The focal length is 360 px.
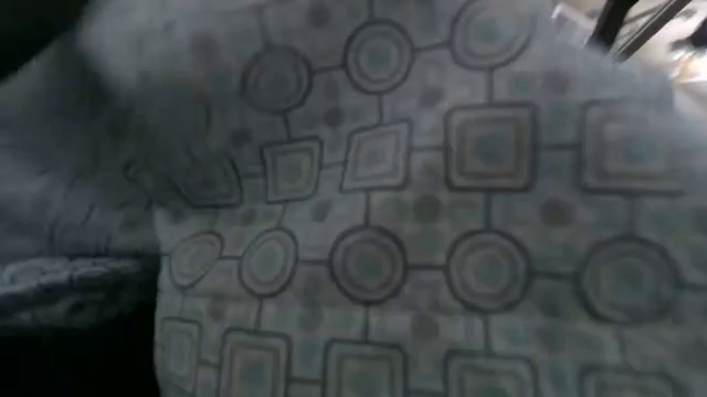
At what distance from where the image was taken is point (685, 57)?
2.167 meters
